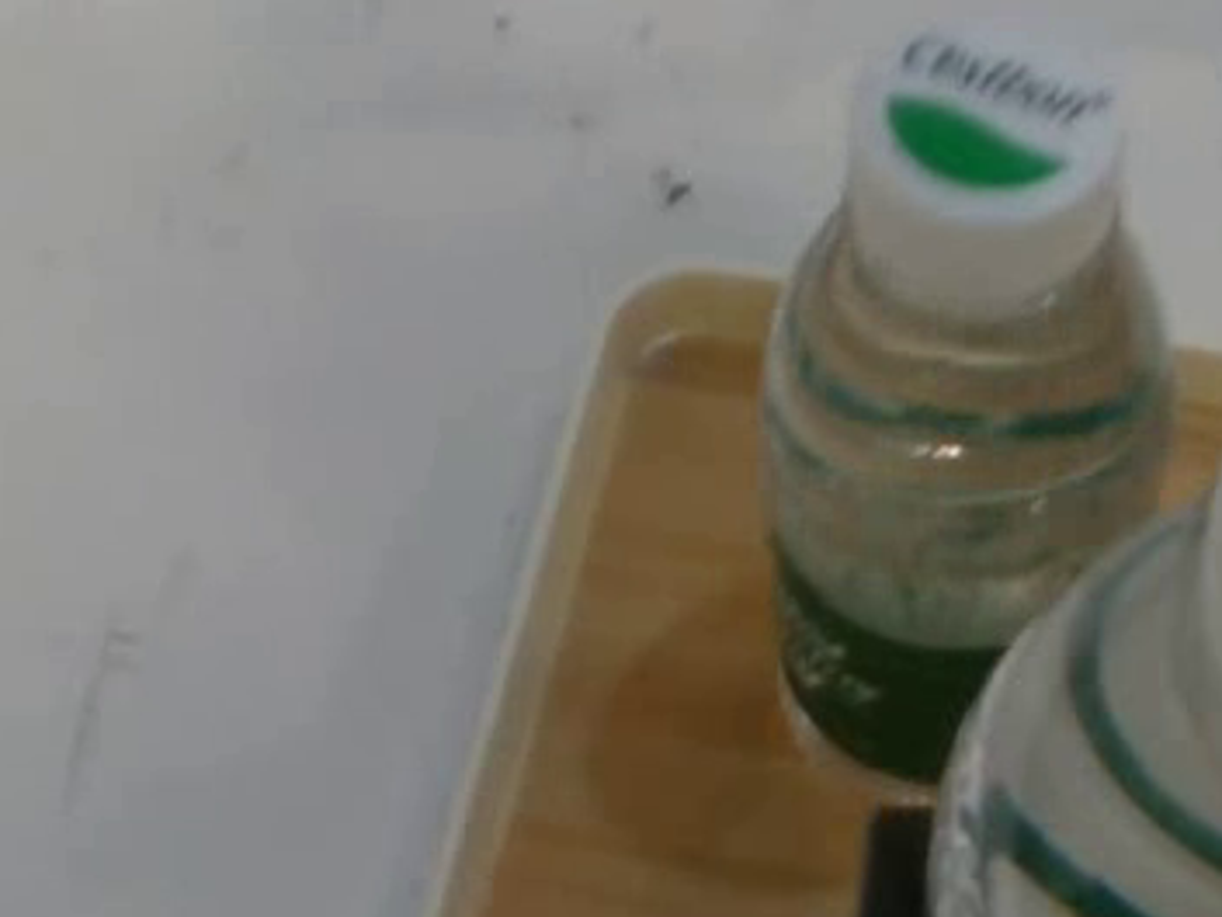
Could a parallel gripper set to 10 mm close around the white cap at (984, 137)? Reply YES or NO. NO
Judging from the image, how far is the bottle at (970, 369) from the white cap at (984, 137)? 33 mm
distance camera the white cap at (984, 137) 235 mm
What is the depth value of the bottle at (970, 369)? 257 mm
